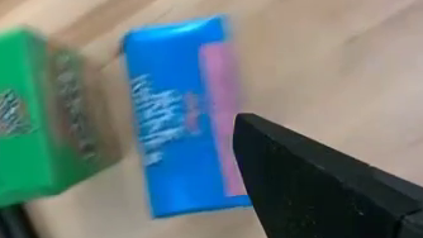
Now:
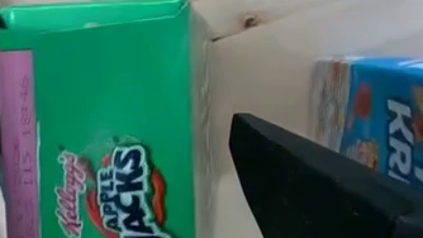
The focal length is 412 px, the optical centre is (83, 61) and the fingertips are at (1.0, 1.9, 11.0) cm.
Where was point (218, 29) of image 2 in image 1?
[101, 61]
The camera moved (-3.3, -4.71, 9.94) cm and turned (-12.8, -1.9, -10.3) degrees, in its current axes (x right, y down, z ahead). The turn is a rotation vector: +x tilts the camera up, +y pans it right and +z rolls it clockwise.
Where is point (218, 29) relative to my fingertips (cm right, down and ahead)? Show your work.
Match in image 1: (101, 61)
Lens distortion: small
Without the rotation = (101, 61) rotated by (12.8, 1.9, 10.3) degrees = (123, -28)
Disparity in x = 123 − 218 = -95 px
Pixels from centre = 123 − 83 = 40 px
Depth = (focal length × move right − pixels from centre × move ahead) / disparity = (412 × (-3.3) − 40 × 9.94) / (-95) = (-1359.6 − 397.6) / (-95) = -1757.2 / (-95) = 18.5 cm
Right of the camera = (x − centre x) × depth / focal length = (218 − 83) × 18.5 / 412 = 6.1 cm
Down from the camera = (y − centre y) × depth / focal length = (29 − 61) × 18.5 / 412 = -1.4 cm
Offset = (right, down, depth) − fingertips = (6.1, -1.4, 18.5) − (1.0, 1.9, 11.0) = (5.1, -3.3, 7.5) cm
If I closed now, would that point be between the fingertips? no
